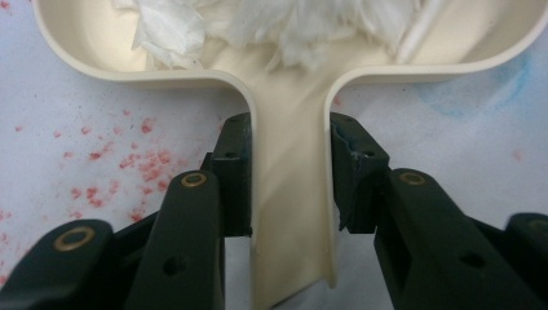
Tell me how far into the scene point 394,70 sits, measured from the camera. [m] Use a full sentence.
In camera coordinates, point 394,70 has a depth of 0.088 meters.

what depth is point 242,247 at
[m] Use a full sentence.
The depth of point 242,247 is 0.110 meters.

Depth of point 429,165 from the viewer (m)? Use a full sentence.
The camera is separated from point 429,165 by 0.109 meters.

